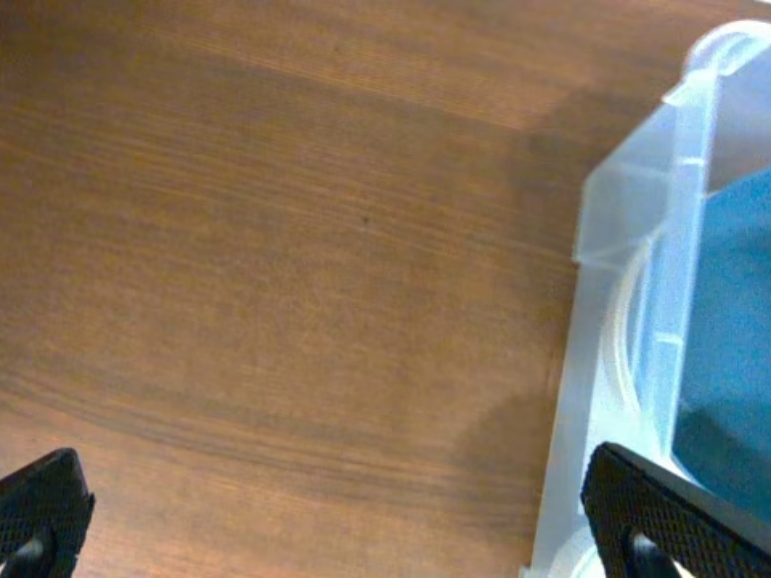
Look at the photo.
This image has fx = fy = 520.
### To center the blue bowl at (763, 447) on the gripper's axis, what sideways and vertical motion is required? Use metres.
0.264 metres right, then 0.158 metres down

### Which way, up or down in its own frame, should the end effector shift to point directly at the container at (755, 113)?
up

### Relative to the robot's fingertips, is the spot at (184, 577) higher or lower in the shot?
lower

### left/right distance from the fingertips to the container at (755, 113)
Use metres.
0.234 metres right

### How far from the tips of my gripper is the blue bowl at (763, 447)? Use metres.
0.355 metres

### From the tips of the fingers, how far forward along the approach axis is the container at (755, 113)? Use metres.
0.235 metres

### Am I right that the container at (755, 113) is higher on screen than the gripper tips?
yes

